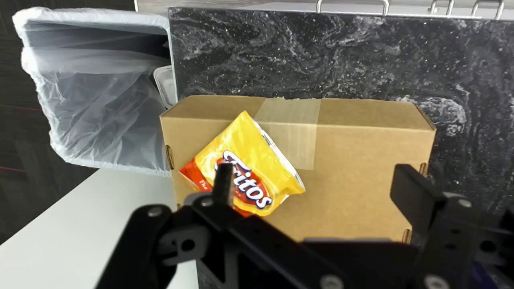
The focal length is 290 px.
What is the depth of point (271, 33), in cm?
38.5
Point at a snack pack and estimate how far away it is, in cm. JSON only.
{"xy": [266, 178], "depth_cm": 34.2}
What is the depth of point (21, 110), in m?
1.774
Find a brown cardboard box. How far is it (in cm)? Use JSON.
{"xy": [343, 139], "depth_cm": 33.1}
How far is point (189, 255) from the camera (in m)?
0.115
